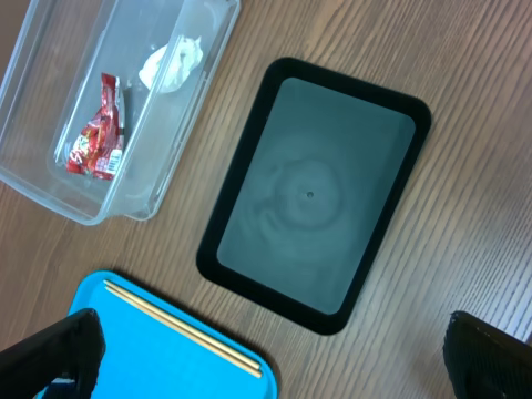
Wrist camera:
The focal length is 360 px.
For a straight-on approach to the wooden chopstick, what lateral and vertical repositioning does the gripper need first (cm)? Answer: 8.8 cm left, then 28.2 cm down
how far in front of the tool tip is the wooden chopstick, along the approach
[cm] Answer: 26.8 cm
